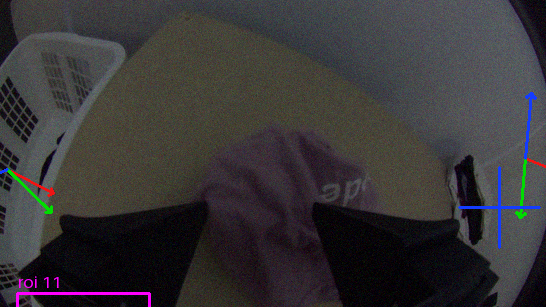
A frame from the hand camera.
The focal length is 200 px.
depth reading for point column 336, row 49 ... 378 millimeters
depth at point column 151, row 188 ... 160 millimeters
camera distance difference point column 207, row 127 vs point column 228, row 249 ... 64 millimeters
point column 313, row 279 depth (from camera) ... 154 millimeters
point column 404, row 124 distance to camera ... 423 millimeters
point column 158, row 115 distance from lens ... 190 millimeters
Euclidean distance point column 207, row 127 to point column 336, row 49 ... 362 millimeters
